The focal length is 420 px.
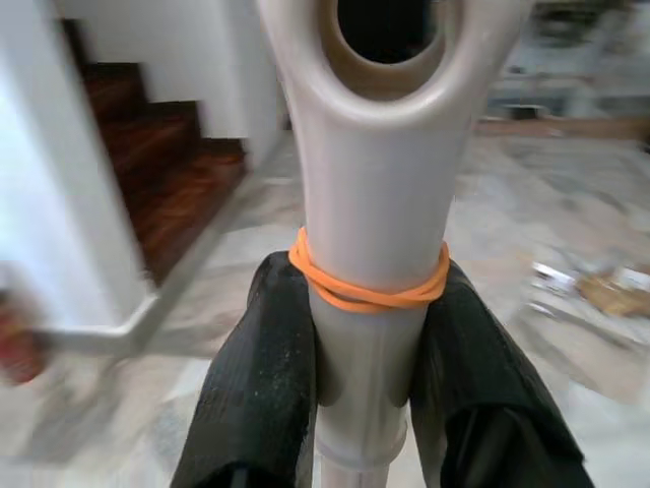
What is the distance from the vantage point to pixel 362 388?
76mm

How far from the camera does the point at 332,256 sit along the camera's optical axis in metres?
0.060

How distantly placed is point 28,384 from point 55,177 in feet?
1.824

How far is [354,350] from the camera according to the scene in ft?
0.225

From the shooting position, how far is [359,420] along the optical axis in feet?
0.275

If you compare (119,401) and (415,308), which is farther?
(119,401)

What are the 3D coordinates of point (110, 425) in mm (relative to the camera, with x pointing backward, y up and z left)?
(-920, -405, 487)

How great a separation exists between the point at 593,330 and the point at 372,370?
120.5 centimetres

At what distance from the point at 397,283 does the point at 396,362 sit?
0.019m

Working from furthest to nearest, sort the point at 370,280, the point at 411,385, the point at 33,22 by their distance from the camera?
the point at 33,22 > the point at 411,385 > the point at 370,280

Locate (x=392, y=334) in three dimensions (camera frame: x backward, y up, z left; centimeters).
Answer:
(-6.7, -1.5, -1.0)

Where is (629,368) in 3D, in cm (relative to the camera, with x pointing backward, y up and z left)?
(-94.6, -28.6, -69.1)

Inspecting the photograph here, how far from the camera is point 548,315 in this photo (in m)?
1.112

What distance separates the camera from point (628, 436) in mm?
830

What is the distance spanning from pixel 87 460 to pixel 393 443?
100.4 centimetres

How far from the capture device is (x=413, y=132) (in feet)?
0.250

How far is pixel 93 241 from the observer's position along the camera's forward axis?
0.925 meters

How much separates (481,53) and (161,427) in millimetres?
1023

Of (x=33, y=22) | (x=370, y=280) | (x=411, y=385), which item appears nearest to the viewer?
(x=370, y=280)

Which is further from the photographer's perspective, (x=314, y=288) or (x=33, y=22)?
(x=33, y=22)

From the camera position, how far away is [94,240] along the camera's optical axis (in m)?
0.929

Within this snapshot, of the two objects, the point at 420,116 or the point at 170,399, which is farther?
the point at 170,399
